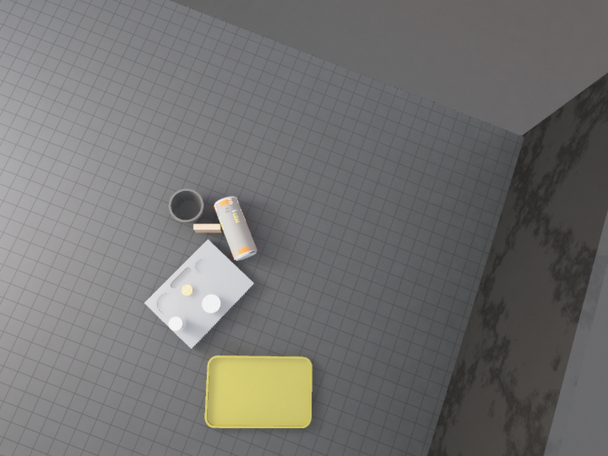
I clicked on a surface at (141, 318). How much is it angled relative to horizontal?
approximately 0 degrees
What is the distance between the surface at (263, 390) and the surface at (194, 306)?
approximately 23 cm
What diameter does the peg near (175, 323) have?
approximately 3 cm
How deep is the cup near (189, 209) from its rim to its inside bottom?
approximately 5 cm
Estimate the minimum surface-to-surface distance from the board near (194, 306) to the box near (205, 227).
approximately 2 cm
